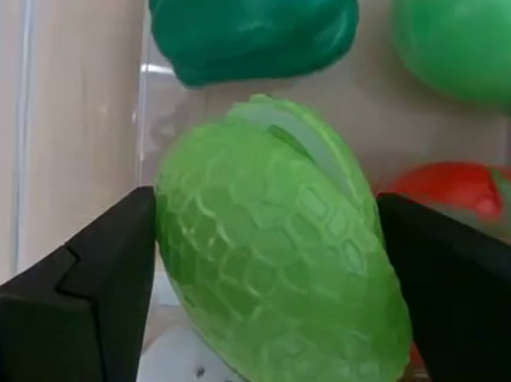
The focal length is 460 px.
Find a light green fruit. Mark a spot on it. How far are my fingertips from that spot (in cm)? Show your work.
Where the fingertips would meet: at (266, 212), depth ≈ 10.9 cm
Light green fruit: at (280, 270), depth ≈ 8.3 cm
Ahead = object depth - fingertip depth = 8.3 - 10.9 = -2.6 cm
Right of the fingertips ≈ 0.0 cm
Down from the fingertips ≈ 0.6 cm
Distance = √(ahead² + right² + down²) = √((-2.6)² + 0.0² + 0.6²) = 2.7 cm
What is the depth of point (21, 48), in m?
0.152
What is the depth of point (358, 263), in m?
0.082
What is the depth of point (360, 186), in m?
0.093
